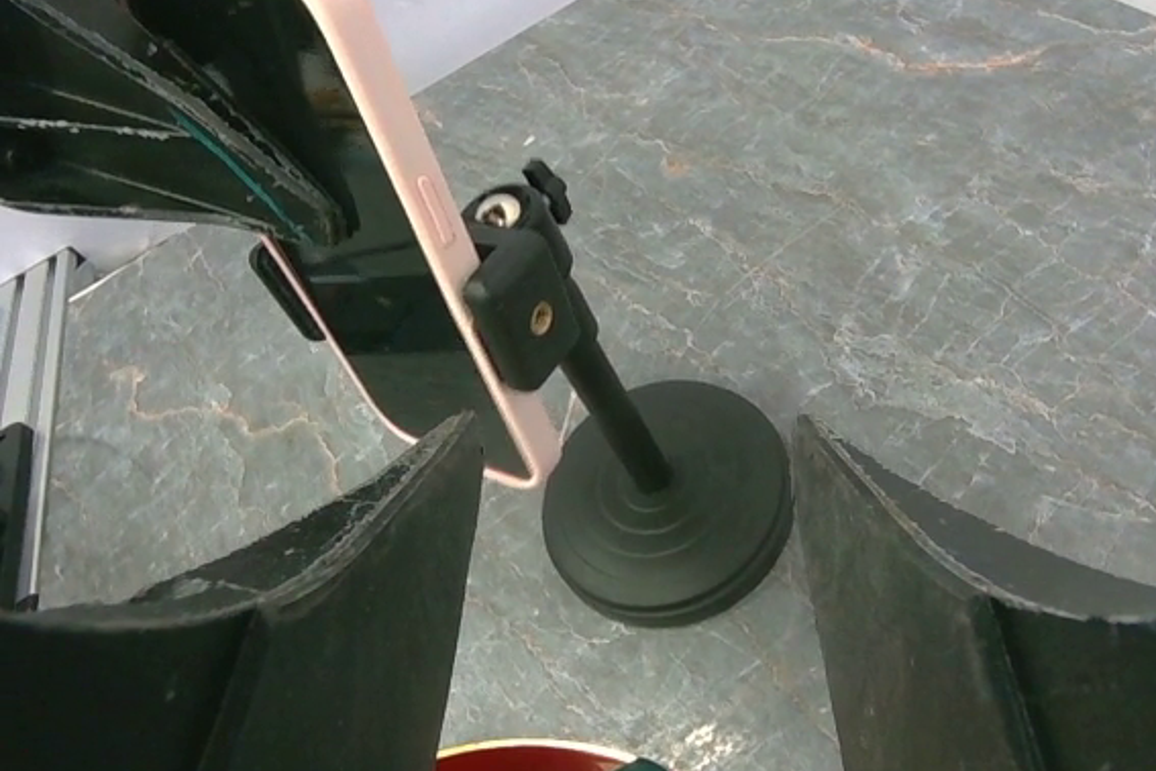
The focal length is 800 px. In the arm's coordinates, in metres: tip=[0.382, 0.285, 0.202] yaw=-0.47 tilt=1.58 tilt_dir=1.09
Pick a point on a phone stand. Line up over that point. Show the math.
Phone stand: at (667, 496)
Where the gripper would land: (784, 712)
Offset right in the picture: about -0.036 m
Offset up in the picture: about 0.085 m
Picture right, in the arm's axes = (cos(yaw), sin(yaw)) = (cos(-0.47), sin(-0.47)) = (0.892, -0.453)
Picture up, in the arm's axes = (-sin(yaw), cos(yaw)) = (0.453, 0.892)
Move = offset right * picture right + offset up * picture up = -0.036 * (0.892, -0.453) + 0.085 * (0.453, 0.892) = (0.006, 0.092) m
New position = tip + move = (0.382, 0.285) + (0.006, 0.092) = (0.388, 0.377) m
Length of the move = sqrt(0.006^2 + 0.092^2) = 0.092 m
Already lined up (within 0.02 m)? 0.092 >= 0.02, so no
